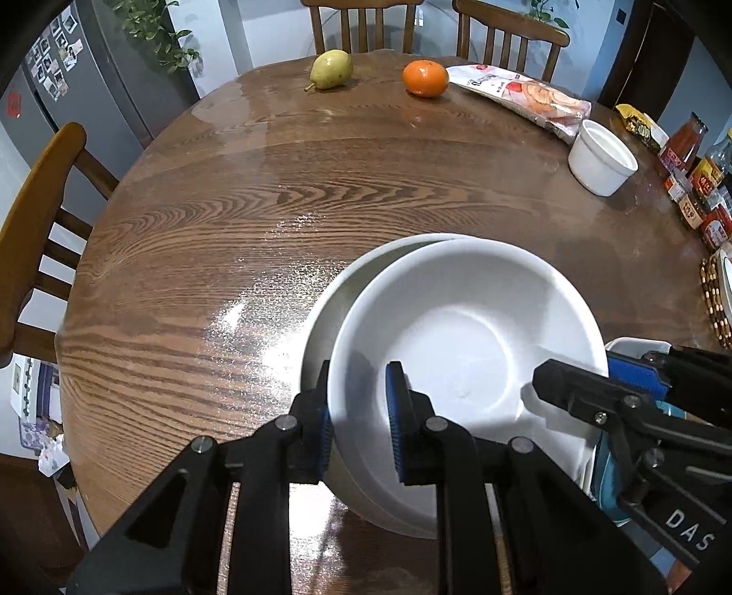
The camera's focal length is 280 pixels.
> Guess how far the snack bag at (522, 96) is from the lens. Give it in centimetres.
Depth: 25.6 cm.
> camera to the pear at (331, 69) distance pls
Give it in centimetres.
Around 27.5 cm.
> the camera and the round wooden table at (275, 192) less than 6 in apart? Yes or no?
No.
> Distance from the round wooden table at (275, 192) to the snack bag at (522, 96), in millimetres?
Looks like 336 mm.
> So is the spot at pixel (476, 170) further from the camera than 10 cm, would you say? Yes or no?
Yes.
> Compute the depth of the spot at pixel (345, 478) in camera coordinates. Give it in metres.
I'd estimate 0.094 m.
